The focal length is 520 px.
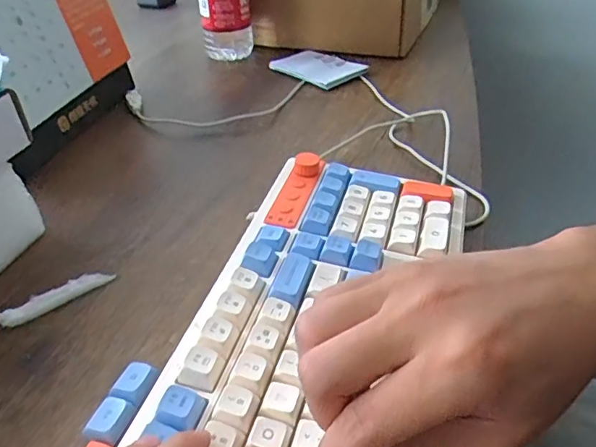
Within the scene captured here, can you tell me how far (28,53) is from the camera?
46.4 centimetres

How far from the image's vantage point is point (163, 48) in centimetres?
78.4

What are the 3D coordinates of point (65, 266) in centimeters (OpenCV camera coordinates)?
(-16.5, 3.1, 37.1)

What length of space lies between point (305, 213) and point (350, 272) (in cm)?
5.5

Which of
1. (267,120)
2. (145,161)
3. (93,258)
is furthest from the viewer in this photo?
(267,120)

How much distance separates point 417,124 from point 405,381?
1.264 ft

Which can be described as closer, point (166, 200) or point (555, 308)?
point (555, 308)

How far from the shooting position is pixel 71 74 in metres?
0.510

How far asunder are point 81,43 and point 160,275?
299mm

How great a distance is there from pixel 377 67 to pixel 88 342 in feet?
1.590

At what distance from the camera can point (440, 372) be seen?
0.164 metres

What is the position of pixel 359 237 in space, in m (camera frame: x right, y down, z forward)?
(0.039, 0.009, 0.333)

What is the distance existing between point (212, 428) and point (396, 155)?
32.5 cm

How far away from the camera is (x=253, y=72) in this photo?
0.650 meters

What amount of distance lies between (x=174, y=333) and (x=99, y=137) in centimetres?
28.1

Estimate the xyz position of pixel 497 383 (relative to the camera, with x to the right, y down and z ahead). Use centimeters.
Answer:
(6.2, 5.0, 16.2)

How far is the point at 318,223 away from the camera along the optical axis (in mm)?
335

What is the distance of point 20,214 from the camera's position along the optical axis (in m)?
0.371

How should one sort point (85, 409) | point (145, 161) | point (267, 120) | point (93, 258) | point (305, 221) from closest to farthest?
point (85, 409)
point (305, 221)
point (93, 258)
point (145, 161)
point (267, 120)

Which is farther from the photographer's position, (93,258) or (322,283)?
(93,258)

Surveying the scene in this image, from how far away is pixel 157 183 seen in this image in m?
0.451

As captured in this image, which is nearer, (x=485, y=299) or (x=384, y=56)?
(x=485, y=299)

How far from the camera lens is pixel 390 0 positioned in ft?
1.962
